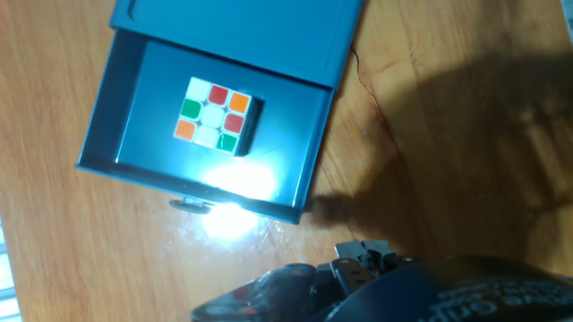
How far apart, point to point, are the surface at (x=207, y=140) and the surface at (x=158, y=182)?
They're about 0.069 meters apart.
The surface at (x=158, y=182) — depth?
Looks like 0.374 meters.
If I'm looking through this camera, how far away is the surface at (x=498, y=141)?
Approximately 0.410 meters.
I'm checking: the surface at (x=315, y=46) further than 0.2 meters from the camera? Write 1 for yes and 0 for no.
1
Work out how far the surface at (x=21, y=92) is from the camera's viewpoint.
The depth is 0.411 meters.
How far is the surface at (x=49, y=66) from where the picture was taken?
Approximately 0.412 meters.
Next: the surface at (x=88, y=217) or the surface at (x=207, y=140), which is closer to the camera?
the surface at (x=207, y=140)
